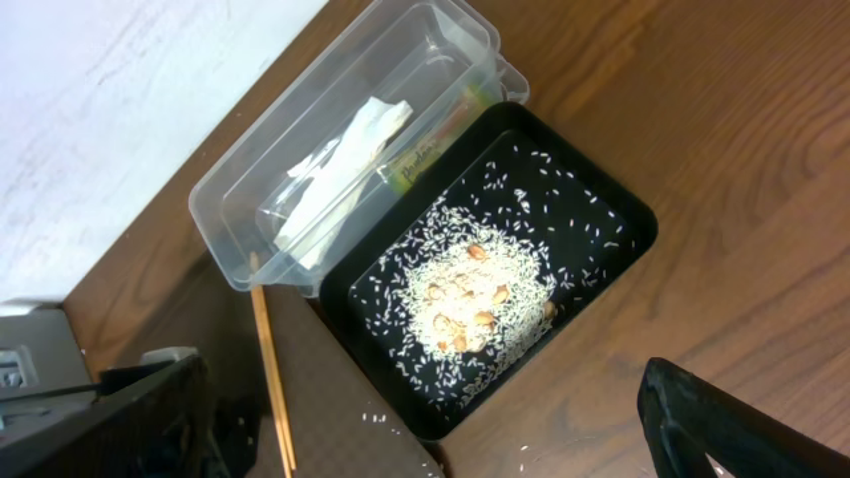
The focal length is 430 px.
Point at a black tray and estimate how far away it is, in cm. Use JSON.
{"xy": [591, 205], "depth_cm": 38.7}
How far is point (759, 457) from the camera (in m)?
0.06
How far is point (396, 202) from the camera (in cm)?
42.5
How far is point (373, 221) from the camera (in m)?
0.44
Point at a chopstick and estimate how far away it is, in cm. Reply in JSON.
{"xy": [282, 436], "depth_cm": 45.2}
